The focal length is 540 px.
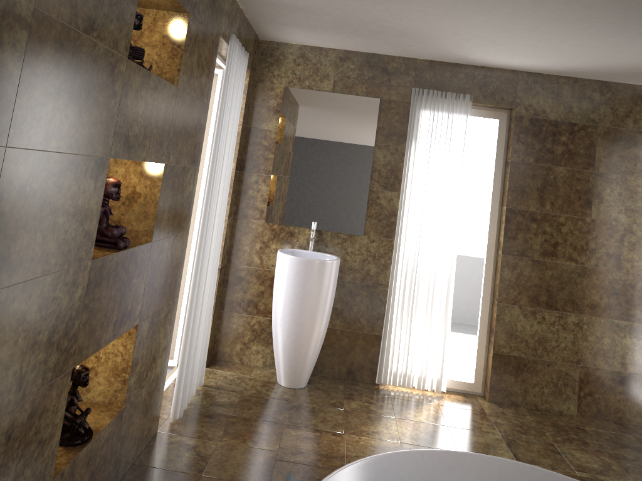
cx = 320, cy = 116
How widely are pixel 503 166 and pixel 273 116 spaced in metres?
1.87

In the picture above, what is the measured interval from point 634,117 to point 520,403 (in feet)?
7.59

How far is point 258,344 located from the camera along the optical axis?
161 inches

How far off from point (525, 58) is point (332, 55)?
145 centimetres

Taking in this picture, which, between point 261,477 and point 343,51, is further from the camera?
point 343,51

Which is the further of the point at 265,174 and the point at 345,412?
the point at 265,174

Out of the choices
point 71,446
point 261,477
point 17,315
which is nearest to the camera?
point 17,315

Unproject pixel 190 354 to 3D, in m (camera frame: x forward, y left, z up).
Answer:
(3.12, 0.75, -1.38)

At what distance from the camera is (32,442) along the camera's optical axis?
1.62m

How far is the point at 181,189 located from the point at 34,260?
1.28m

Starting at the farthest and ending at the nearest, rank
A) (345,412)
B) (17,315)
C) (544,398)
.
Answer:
(544,398), (345,412), (17,315)

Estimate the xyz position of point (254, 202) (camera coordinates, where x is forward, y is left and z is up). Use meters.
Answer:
(4.22, 0.52, -0.68)

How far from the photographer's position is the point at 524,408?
12.9 ft

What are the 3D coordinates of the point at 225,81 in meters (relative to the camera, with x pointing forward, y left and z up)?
(3.27, 0.58, 0.21)

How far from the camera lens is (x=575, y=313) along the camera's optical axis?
402 cm

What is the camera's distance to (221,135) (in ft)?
10.9

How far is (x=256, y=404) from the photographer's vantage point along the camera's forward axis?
134 inches

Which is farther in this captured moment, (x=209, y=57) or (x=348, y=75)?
(x=348, y=75)

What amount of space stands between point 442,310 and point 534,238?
88 centimetres

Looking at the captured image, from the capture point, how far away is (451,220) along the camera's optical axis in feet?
13.6

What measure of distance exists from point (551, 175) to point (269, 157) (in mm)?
2178

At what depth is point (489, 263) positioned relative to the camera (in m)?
4.19

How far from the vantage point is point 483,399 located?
13.2ft
